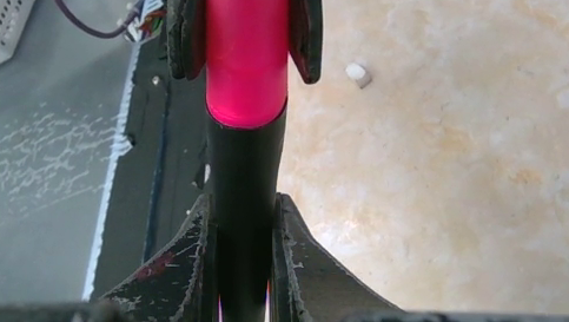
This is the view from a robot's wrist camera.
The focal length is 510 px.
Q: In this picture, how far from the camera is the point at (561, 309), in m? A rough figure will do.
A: 0.25 m
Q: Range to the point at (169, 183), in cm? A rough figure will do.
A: 43 cm
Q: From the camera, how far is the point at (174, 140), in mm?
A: 456 mm
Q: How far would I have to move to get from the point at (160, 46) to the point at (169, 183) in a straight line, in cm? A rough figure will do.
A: 18 cm
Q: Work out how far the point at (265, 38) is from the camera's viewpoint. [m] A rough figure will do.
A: 0.09 m
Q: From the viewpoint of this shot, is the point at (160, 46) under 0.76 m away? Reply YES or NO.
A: YES
